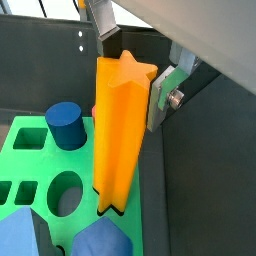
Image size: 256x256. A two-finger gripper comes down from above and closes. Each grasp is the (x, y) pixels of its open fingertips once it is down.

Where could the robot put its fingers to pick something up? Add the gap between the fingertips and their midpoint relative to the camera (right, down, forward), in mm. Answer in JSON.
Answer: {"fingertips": [[41, 149], [89, 110]], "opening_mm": 90, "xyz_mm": [-96, 1, 259]}

